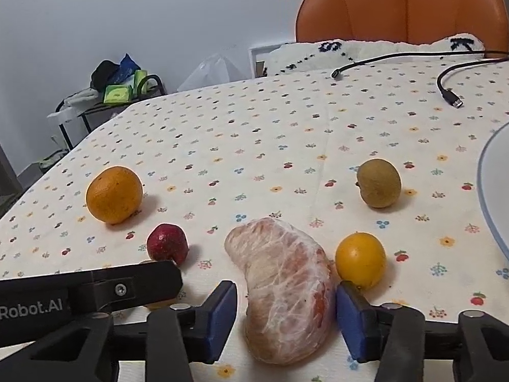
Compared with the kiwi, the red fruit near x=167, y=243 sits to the left in the photo.
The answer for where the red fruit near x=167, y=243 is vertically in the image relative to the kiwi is down.
